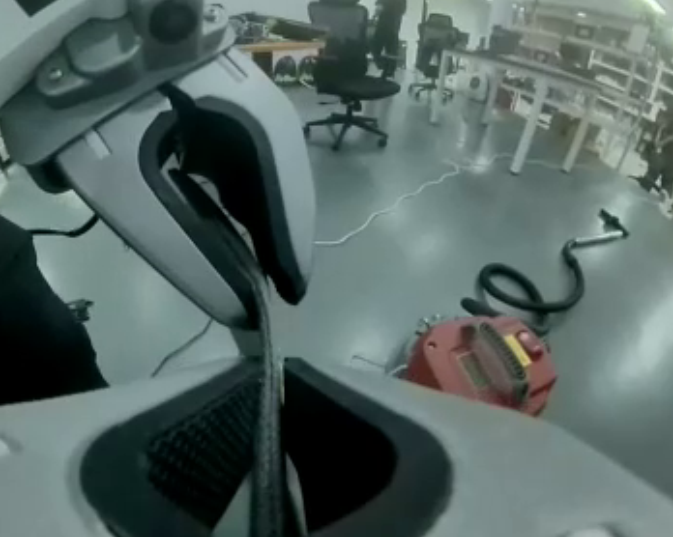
Depth to the point at (10, 174), please. No need to be exact. -> 1247 mm
Does the point at (488, 111) appear closer to the camera than the point at (244, 47) in this picture? -> no
camera to the point at (420, 70) longer than camera to the point at (378, 254)? -> yes
Where along the depth axis is the point at (503, 290), counting from the camera? No need to be exact. -> 1053 mm
How far does the camera sit from the point at (436, 294)? No need to be exact. -> 1013 mm
